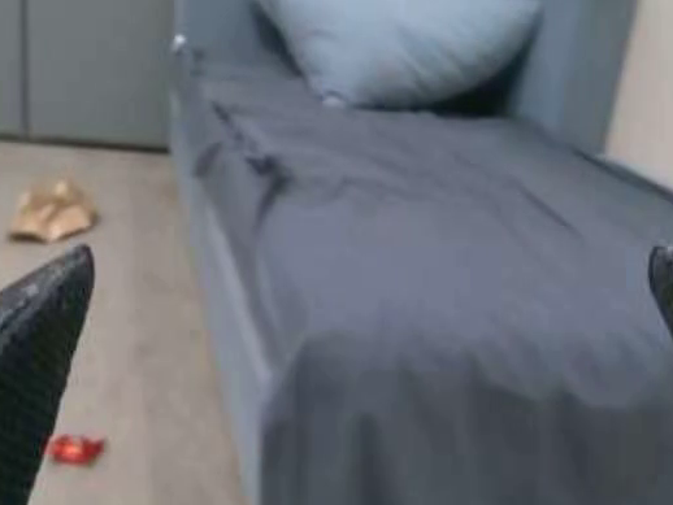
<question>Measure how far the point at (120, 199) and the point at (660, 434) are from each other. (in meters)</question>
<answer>1.291 m.</answer>
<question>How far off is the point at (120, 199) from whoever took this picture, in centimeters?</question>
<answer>156.5 cm.</answer>
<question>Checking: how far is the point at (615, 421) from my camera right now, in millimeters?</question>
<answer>602 mm.</answer>
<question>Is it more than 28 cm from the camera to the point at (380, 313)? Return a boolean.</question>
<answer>True</answer>
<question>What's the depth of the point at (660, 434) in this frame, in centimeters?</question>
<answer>63.6 cm.</answer>
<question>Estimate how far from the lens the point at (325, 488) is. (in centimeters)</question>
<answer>52.1 cm.</answer>
